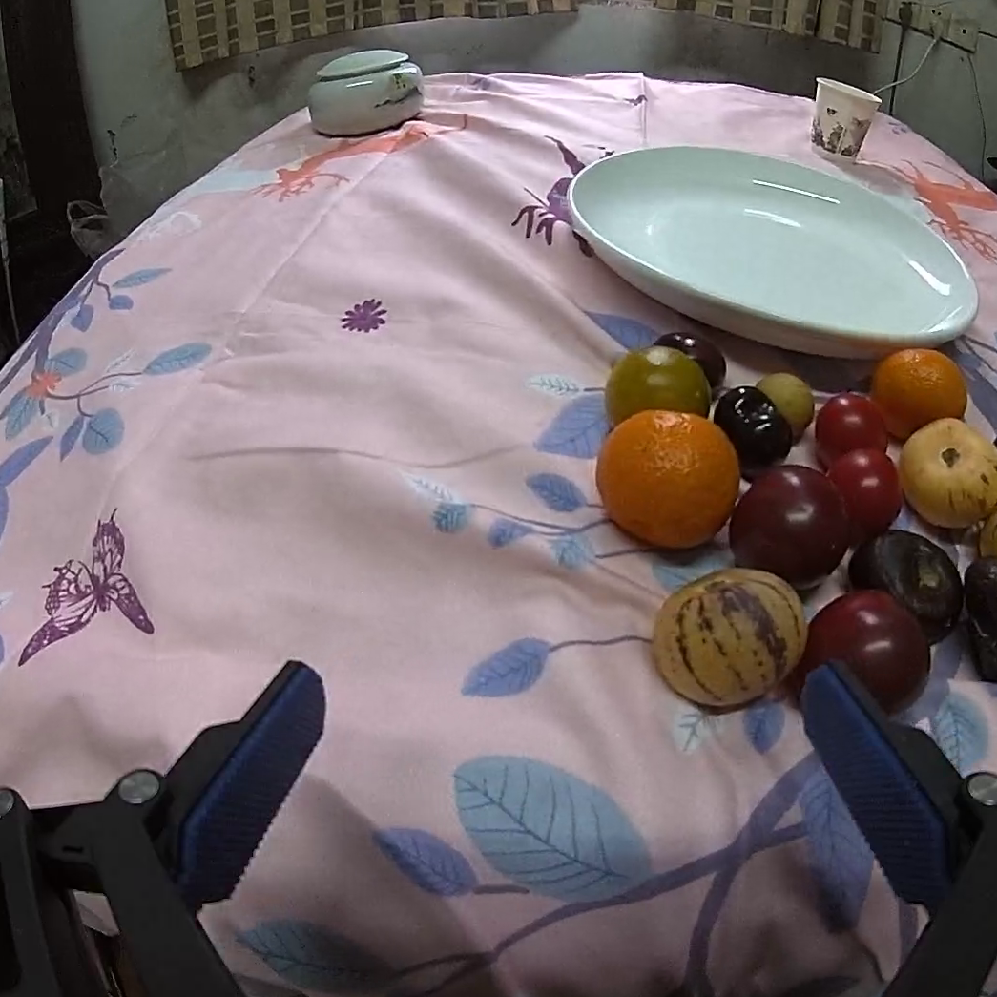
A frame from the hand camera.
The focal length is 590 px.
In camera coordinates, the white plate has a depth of 33.1 cm.
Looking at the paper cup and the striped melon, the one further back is the paper cup.
